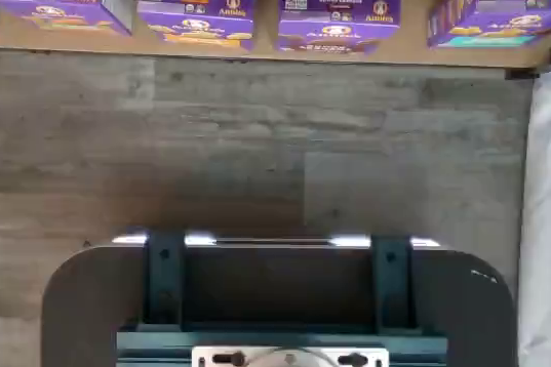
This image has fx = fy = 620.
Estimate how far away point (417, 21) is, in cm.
92.4
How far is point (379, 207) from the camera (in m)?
0.995
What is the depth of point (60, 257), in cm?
100.9
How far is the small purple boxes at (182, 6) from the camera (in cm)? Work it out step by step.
True span ~ 13.4 cm
Endpoints: (139, 4), (252, 11)
Span in the image = sqrt((252 - 139)**2 + (11 - 4)**2) = 113 px
Depth = focal length * true span / span in the image = 620 * 13.4 / 113 = 73.5 cm
